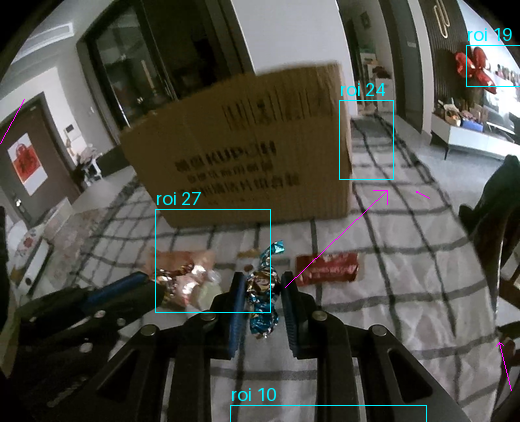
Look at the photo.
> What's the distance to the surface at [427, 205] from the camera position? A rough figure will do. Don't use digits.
One hundred seventy-six millimetres.
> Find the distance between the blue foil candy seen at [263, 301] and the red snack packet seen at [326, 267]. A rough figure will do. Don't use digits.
Sixty-five millimetres.
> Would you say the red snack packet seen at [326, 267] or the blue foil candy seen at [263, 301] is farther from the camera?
The red snack packet.
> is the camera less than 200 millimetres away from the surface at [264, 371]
Yes.
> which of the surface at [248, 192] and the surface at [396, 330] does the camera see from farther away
The surface at [248, 192].
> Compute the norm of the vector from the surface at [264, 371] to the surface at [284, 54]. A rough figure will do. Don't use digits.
One thousand three hundred thirty-one millimetres.
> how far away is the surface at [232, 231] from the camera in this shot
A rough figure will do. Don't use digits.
Two hundred thirty-two millimetres.
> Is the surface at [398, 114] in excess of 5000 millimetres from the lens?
No.
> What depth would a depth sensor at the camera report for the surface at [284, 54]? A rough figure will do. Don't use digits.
Eight hundred fifty-eight millimetres.
